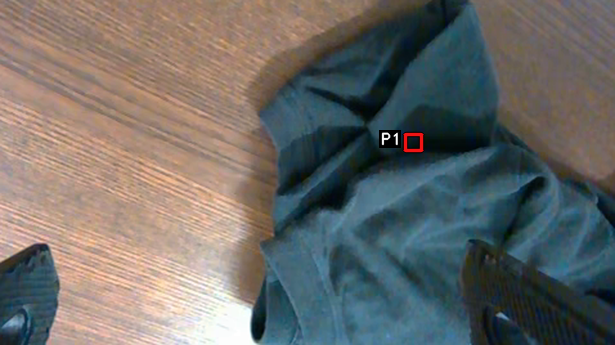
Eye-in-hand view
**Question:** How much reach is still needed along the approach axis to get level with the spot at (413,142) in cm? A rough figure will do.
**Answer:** 15cm ahead.

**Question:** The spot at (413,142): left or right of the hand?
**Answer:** Right, as far as I can tell.

